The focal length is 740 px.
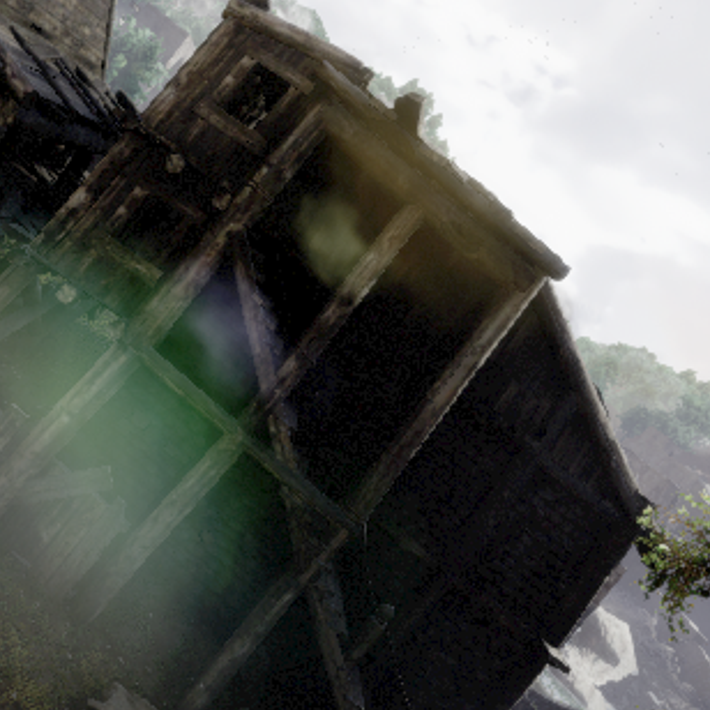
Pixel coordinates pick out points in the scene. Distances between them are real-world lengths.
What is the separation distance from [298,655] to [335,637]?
8.66 feet

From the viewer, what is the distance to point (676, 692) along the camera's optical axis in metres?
57.2

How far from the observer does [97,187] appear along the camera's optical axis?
11.8 m

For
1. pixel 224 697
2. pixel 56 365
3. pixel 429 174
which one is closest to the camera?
pixel 429 174

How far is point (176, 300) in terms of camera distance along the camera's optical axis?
12.0 metres

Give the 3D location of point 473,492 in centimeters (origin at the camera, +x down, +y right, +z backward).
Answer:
(259, 224, -1512)

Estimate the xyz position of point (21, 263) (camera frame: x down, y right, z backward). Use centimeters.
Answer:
(-152, -547, -1150)

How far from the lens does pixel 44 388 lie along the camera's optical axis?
16332 mm

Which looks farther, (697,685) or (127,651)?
(697,685)

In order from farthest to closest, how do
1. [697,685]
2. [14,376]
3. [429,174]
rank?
[697,685]
[14,376]
[429,174]

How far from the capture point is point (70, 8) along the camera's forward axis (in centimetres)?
1639

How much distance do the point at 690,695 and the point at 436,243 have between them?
54744mm

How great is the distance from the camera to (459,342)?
48.1ft

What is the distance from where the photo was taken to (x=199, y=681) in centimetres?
1277

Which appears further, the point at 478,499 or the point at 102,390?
the point at 478,499

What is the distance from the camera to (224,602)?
14951mm

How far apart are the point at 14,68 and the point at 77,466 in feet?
25.1

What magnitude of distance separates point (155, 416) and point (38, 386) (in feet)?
12.2

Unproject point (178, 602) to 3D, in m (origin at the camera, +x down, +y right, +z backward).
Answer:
(4.67, -3.47, -14.49)

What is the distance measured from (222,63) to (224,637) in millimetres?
10848

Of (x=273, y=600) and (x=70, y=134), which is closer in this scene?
(x=273, y=600)

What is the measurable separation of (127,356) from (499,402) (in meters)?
7.26

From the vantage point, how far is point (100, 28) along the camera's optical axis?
719 inches
